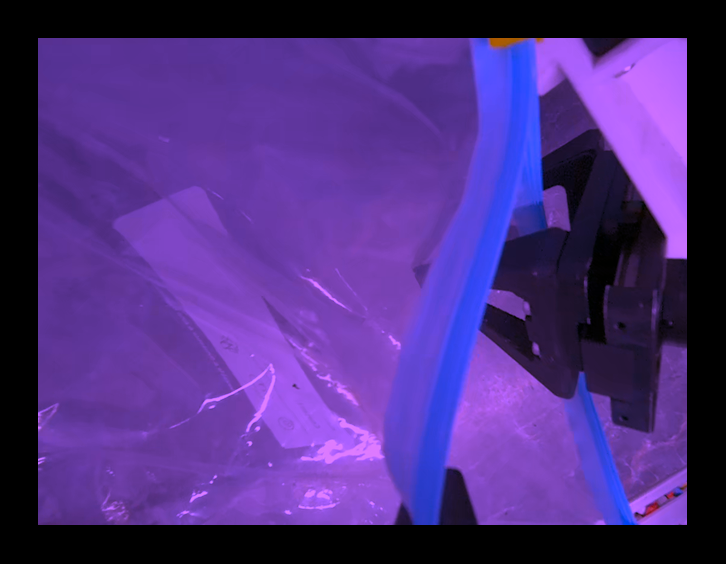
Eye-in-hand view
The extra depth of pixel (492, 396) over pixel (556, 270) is 7.4 inches.
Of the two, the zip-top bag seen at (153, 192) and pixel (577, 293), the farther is the zip-top bag seen at (153, 192).
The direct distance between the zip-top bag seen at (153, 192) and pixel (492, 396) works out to 10.6 inches.
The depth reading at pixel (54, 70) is 11.0 inches.
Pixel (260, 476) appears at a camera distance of 11.6 inches.
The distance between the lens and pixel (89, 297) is 11.2 inches.
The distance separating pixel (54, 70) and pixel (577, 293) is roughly 12.8 inches.
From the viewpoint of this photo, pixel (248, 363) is 11.5 inches away.
